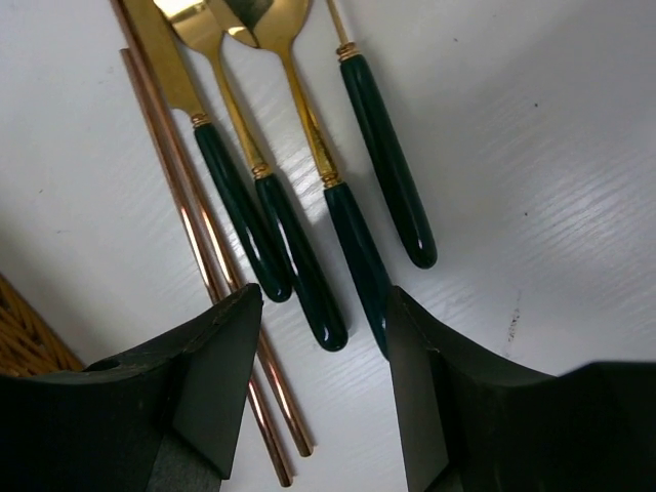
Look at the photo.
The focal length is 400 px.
Which has less clearance from the photo's top edge, the knife at pixel column 154, row 31 or the teal handle at pixel column 268, row 263?
Answer:
the knife
To push the teal handle at pixel column 268, row 263 toward the knife at pixel column 154, row 31, which side of the teal handle at pixel column 268, row 263 does my hand go on, left or right, from the camera's view?
Answer:
right
